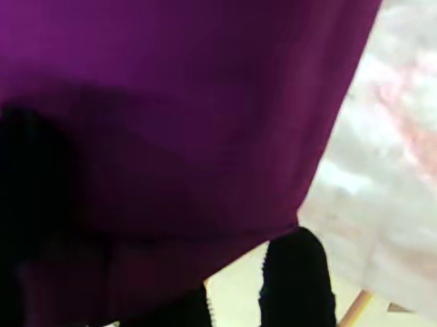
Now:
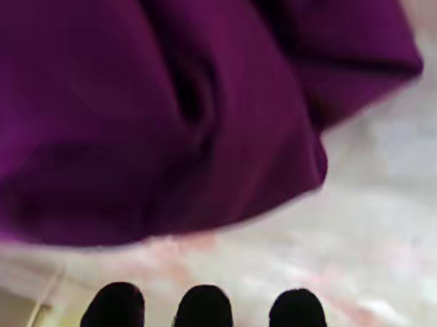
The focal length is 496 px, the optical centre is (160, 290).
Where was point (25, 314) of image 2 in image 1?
hidden
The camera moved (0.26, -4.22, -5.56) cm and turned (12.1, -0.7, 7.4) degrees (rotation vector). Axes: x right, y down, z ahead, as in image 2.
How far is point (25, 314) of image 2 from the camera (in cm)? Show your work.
Same point in image 1: hidden, so can't triangulate
Estimated depth ≈ 70.4 cm
